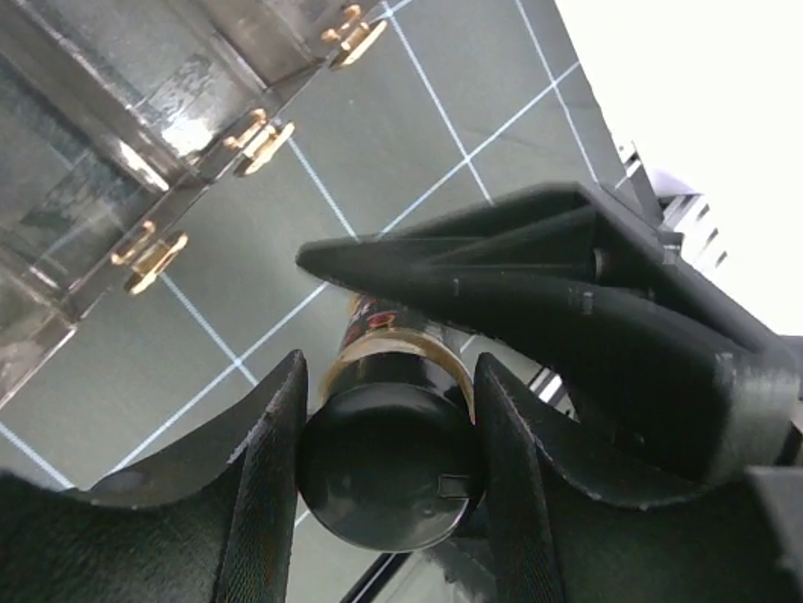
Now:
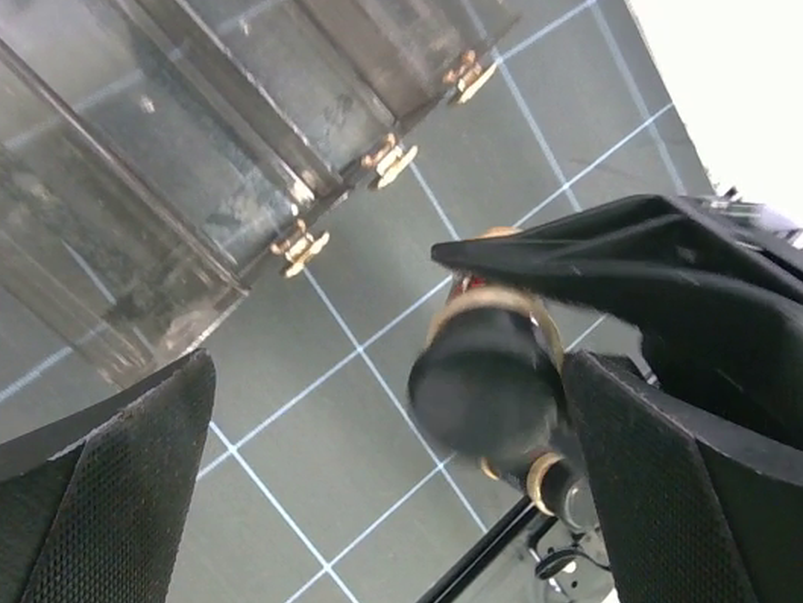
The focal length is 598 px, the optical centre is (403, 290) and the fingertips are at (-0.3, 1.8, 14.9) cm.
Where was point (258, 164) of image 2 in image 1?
[90, 146]
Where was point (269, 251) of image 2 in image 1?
[108, 261]
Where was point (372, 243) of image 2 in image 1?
[245, 237]
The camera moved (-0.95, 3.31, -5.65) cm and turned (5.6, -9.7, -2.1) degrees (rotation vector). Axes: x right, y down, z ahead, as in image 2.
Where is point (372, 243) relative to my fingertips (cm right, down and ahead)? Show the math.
Match in image 1: (245, 237)
Lens distortion: small
With the camera's turn undone = (245, 237) rotated by (-5.6, 9.7, 2.1) degrees = (351, 293)
Disparity in y = 293 − 243 = 50 px
Pixels from centre = 293 − 290 = 3 px
Depth = (focal length × move down − pixels from centre × move ahead) ÷ disparity = (598 × 3.31 − 3 × (-5.65)) ÷ 50 = (1979.38 − (-16.95)) ÷ 50 = 1996.33 ÷ 50 = 39.9 cm
Right of the camera = (x − centre x) × depth ÷ focal length = (372 − 403) × 39.9 ÷ 598 = -2.1 cm
Down from the camera = (y − centre y) × depth ÷ focal length = (243 − 290) × 39.9 ÷ 598 = -3.1 cm
Offset = (right, down, depth) − fingertips = (-2.1, -3.1, 39.9) − (-0.3, 1.8, 14.9) = (-1.8, -4.9, 25.0) cm
Is that point where the fingertips would close? no
